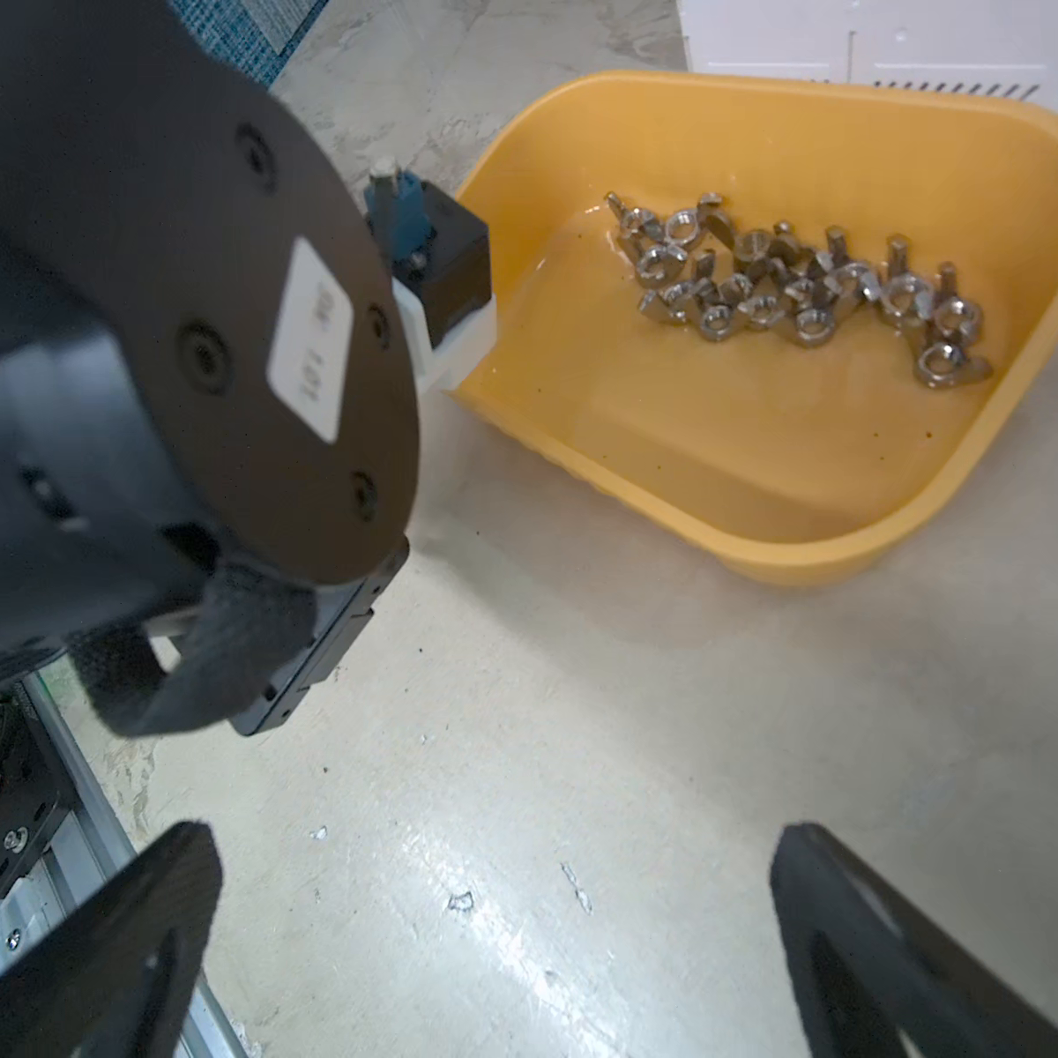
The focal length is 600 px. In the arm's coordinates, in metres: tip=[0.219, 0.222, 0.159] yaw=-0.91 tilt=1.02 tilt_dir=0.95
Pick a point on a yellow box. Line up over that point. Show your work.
Yellow box: at (789, 453)
Where the gripper would land: (672, 865)
Gap right in the image: about 0.068 m
Gap up in the image: about 0.141 m
Image right, in the arm's axes = (cos(yaw), sin(yaw)) = (cos(-0.91), sin(-0.91)) = (0.614, -0.790)
Image up, in the arm's axes = (-sin(yaw), cos(yaw)) = (0.790, 0.614)
Move = gap right * image right + gap up * image up = 0.068 * (0.614, -0.790) + 0.141 * (0.790, 0.614) = (0.153, 0.033) m
New position = tip + move = (0.219, 0.222) + (0.153, 0.033) = (0.372, 0.255) m
Distance to move = sqrt(0.153^2 + 0.033^2) = 0.157 m
Lined up before moving (within 0.02 m)? 0.157 >= 0.02, so no
